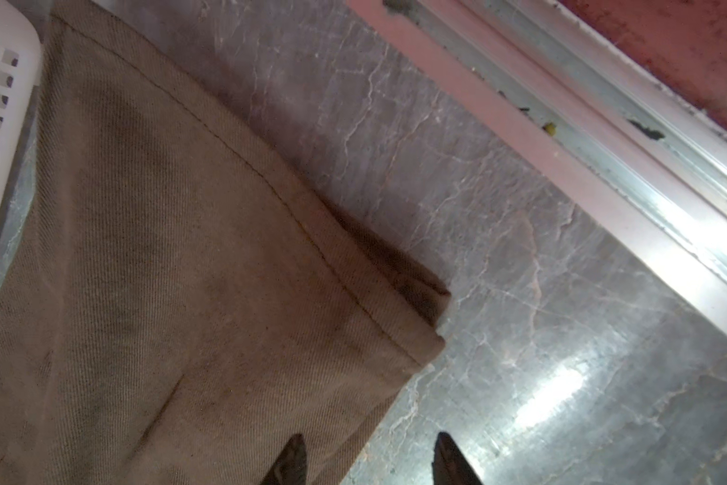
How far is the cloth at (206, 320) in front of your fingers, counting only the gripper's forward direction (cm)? 7.0
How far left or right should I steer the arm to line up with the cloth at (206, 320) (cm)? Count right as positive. -7.7
